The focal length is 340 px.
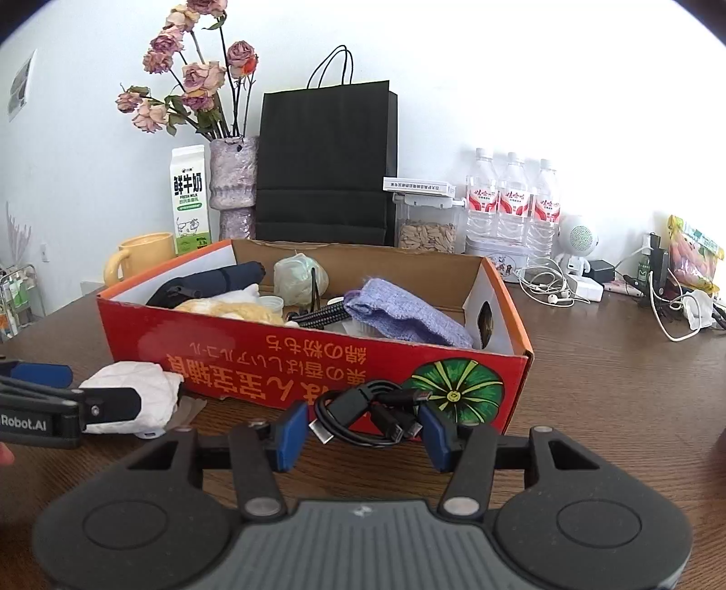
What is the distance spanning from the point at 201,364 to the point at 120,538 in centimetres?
19.1

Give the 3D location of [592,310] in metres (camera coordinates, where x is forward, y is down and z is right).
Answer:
(0.435, -0.026, 0.352)

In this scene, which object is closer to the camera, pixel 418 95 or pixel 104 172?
pixel 418 95

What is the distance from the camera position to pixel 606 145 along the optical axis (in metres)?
0.48

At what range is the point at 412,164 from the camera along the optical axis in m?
0.61

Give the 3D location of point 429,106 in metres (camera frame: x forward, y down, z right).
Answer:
(0.550, -0.433, 0.129)

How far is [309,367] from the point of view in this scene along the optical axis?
0.634 ft

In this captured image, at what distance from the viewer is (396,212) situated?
0.57m

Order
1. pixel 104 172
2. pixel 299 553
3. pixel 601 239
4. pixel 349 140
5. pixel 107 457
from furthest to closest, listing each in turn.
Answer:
pixel 104 172 → pixel 601 239 → pixel 349 140 → pixel 107 457 → pixel 299 553

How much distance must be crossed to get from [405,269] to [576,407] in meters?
0.24

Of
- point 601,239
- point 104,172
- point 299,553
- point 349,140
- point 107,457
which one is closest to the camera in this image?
point 299,553

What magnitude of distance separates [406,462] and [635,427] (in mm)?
198

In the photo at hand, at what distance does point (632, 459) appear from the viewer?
0.17m

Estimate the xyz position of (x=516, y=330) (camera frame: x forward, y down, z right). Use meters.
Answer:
(0.190, 0.002, 0.092)

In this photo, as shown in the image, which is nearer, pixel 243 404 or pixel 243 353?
pixel 243 353

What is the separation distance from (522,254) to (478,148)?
8.67 inches

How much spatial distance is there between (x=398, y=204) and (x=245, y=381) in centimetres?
43.8

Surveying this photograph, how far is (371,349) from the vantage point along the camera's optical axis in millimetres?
178

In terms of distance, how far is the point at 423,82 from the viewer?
53.0 centimetres

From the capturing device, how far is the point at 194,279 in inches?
11.04

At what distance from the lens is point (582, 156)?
507 mm

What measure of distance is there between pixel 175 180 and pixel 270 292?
363mm

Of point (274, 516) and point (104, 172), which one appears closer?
point (274, 516)
